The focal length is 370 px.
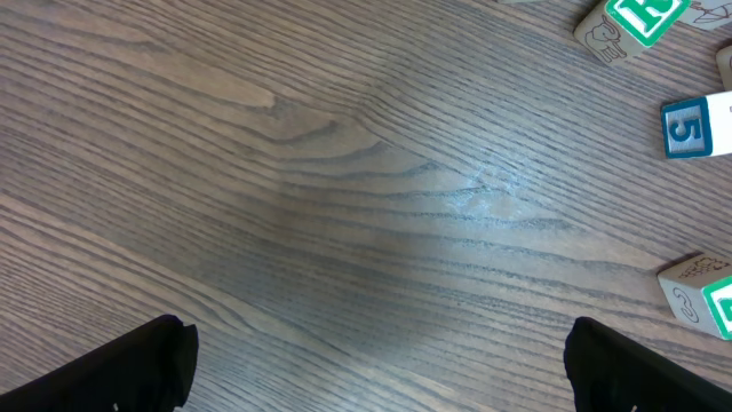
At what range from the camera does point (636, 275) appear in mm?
214

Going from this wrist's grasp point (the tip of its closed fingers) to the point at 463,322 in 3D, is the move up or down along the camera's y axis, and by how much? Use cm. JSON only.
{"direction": "down", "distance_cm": 3.5}

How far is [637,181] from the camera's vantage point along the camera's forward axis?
0.21 m

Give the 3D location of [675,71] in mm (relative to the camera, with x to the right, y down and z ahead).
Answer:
(174, -77, 207)

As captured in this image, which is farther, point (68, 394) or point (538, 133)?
point (538, 133)

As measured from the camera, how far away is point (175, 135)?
223 mm

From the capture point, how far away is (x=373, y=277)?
222 millimetres

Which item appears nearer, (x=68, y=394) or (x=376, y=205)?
(x=68, y=394)

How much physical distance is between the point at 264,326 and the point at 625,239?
21.9 cm

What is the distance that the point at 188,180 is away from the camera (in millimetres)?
224

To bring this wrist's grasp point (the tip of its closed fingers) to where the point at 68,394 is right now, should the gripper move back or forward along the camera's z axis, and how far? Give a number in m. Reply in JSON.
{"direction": "back", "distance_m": 0.031}

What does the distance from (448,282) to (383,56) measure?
13.7cm

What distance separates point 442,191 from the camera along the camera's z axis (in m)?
0.22

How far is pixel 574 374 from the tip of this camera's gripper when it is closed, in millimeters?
50

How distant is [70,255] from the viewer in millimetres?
230

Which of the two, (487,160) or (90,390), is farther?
(487,160)

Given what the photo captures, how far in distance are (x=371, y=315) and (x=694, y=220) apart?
0.639 ft

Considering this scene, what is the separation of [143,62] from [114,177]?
0.237ft

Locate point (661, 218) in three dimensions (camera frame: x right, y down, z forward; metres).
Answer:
(0.170, 0.006, 0.212)

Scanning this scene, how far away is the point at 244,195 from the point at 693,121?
9.65 inches

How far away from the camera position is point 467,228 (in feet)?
0.71

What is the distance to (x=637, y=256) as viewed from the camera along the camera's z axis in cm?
21.4

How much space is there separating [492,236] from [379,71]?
116mm

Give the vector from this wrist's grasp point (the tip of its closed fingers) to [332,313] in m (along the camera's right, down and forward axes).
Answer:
(-0.020, 0.030, 0.129)

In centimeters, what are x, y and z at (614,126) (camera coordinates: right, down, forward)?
(14.2, -4.6, 21.1)
